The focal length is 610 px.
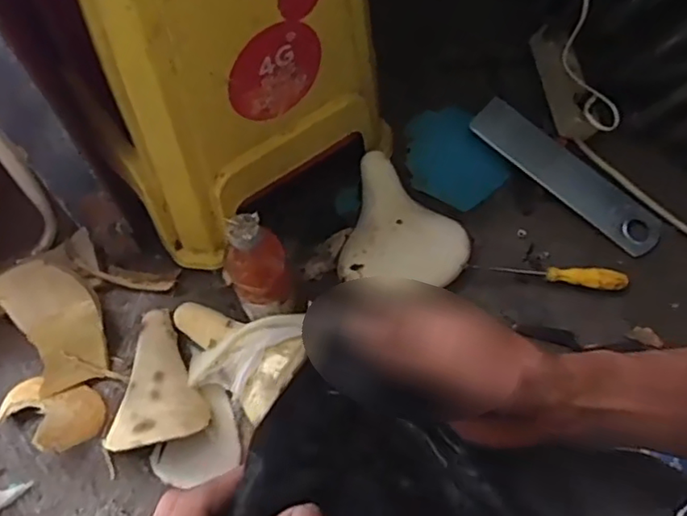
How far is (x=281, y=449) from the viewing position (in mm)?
279

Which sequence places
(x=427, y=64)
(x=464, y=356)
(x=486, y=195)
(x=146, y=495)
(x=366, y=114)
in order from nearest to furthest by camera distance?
(x=464, y=356), (x=146, y=495), (x=366, y=114), (x=486, y=195), (x=427, y=64)

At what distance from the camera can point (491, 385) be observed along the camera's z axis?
0.353m

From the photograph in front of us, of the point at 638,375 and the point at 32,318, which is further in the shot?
the point at 32,318

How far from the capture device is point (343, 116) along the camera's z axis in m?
0.783

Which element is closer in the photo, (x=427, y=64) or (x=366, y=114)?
(x=366, y=114)

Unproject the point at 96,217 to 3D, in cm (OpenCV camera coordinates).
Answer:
(-30.5, -5.0, 75.5)

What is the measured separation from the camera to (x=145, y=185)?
28.82 inches

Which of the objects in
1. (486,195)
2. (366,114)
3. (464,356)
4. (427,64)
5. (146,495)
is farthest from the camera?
(427,64)

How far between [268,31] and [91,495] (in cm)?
56.2

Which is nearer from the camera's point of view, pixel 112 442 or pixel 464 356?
pixel 464 356

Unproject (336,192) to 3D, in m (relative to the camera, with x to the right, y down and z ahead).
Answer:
(-0.009, -0.091, 0.843)

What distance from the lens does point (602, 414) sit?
14.48 inches

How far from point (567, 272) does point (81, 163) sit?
2.029 feet

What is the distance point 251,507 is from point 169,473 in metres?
0.491

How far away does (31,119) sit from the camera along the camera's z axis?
0.594 metres

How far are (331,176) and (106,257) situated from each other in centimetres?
32.0

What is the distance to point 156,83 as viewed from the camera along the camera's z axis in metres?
0.584

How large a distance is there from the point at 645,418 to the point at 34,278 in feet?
2.282

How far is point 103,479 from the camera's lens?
28.51 inches

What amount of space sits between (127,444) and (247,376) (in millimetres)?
152

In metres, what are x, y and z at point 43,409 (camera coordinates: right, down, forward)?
(-0.359, 0.182, 0.733)

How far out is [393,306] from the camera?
15.24 inches
